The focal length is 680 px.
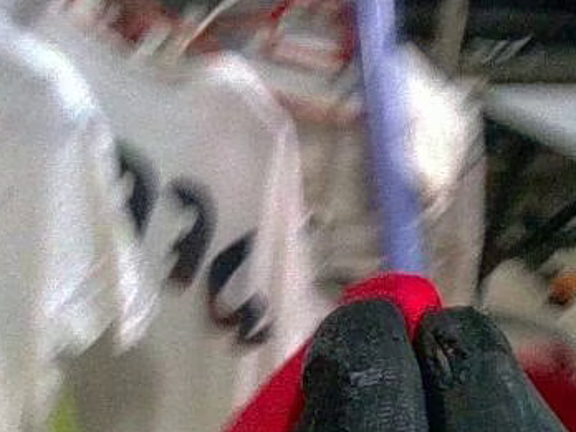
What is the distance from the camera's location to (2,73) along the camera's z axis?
0.436 m

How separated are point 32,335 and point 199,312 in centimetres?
15.3

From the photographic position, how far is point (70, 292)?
1.567 ft

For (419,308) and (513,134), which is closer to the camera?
(419,308)

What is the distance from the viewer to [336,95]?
2.139 ft

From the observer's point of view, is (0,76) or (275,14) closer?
(0,76)

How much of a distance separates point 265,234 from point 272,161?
0.058 meters

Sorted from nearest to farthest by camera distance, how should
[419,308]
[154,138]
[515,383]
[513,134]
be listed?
1. [515,383]
2. [419,308]
3. [154,138]
4. [513,134]

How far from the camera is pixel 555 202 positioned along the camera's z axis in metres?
0.953

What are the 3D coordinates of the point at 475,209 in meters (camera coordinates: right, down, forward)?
(0.190, -0.006, 0.668)

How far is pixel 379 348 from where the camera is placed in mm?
73

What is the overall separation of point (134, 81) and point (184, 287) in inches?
6.82

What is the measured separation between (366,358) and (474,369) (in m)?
0.012

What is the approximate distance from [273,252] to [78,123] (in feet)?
0.582

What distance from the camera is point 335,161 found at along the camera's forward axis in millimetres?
680

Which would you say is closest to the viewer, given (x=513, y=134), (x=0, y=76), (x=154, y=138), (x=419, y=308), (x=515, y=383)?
(x=515, y=383)

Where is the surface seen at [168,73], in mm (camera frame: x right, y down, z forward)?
(-87, -104, 523)

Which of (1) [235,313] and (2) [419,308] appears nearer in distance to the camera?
(2) [419,308]

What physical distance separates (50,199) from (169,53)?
143 mm

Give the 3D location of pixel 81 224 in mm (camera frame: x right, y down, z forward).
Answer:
(-135, 7, 466)

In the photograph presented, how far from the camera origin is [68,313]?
480 millimetres

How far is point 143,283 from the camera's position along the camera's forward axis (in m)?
0.513

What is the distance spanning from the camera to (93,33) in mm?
538
